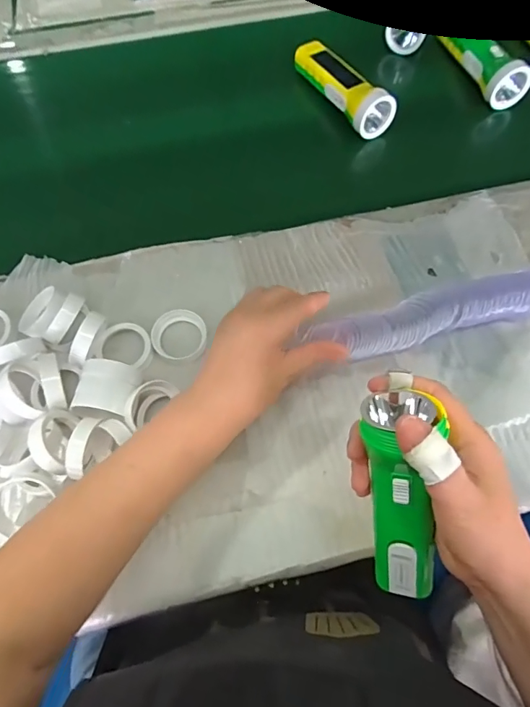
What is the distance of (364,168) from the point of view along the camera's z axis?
1.945 ft

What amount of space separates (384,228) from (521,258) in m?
0.150

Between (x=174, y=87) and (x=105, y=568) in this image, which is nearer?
(x=105, y=568)

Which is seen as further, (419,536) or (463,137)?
(463,137)

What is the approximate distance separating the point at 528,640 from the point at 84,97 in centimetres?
76.5

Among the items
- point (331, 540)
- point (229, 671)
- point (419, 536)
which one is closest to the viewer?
point (229, 671)

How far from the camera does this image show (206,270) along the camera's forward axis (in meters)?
0.473

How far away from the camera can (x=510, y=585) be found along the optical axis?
254 mm

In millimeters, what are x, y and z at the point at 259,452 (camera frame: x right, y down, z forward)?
(-5, 88, 391)

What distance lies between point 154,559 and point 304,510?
0.129 meters

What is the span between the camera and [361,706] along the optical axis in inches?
7.69

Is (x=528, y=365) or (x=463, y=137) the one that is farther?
(x=463, y=137)

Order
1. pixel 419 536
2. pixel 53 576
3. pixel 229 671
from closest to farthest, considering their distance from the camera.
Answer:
1. pixel 229 671
2. pixel 53 576
3. pixel 419 536

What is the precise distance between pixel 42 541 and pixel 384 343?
1.074 feet

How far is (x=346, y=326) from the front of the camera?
0.440 meters

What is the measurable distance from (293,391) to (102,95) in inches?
20.59

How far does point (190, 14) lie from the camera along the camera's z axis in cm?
67.8

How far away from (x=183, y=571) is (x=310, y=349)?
0.679 ft

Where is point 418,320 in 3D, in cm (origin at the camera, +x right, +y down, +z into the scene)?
(15.2, -3.3, 43.5)

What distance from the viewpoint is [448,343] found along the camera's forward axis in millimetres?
442

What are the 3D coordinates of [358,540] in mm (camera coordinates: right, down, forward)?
(77, 153, 359)

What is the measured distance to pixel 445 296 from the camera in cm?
44.4

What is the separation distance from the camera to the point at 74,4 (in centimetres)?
69.9
